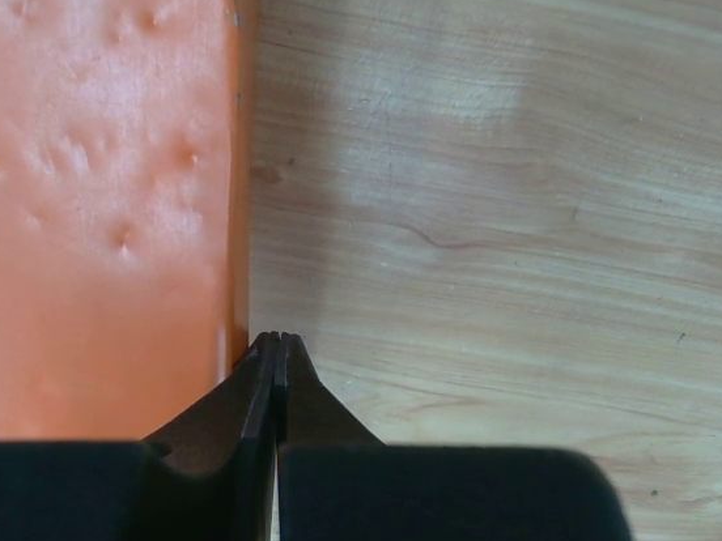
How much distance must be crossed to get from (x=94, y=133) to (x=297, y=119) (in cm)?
5.6

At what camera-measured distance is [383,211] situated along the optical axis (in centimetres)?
17.6

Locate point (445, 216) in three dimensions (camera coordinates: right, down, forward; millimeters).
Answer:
(26, -17, 179)

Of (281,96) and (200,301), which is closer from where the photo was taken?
(200,301)

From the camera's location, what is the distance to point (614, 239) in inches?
7.50

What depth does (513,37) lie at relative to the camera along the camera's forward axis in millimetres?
156

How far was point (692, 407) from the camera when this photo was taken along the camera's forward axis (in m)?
0.230

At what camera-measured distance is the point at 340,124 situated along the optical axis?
162 millimetres

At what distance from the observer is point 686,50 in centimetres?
16.4

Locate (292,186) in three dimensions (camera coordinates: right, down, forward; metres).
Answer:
(-0.021, -0.025, 0.168)

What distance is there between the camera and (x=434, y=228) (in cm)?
18.1

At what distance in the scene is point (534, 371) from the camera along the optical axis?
0.213 meters

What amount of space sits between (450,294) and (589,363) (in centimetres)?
6.3

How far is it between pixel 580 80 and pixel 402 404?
0.123 m

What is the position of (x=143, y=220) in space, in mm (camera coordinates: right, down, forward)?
(-52, -12, 131)

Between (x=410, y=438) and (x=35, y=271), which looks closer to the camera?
(x=35, y=271)

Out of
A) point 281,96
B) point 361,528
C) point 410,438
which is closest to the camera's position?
point 361,528

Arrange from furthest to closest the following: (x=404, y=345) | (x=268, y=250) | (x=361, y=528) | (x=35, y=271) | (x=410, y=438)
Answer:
(x=410, y=438), (x=404, y=345), (x=268, y=250), (x=35, y=271), (x=361, y=528)

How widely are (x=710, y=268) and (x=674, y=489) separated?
0.357 feet

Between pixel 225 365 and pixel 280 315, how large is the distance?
0.052 meters

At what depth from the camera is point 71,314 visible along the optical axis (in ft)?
0.439

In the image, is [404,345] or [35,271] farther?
[404,345]
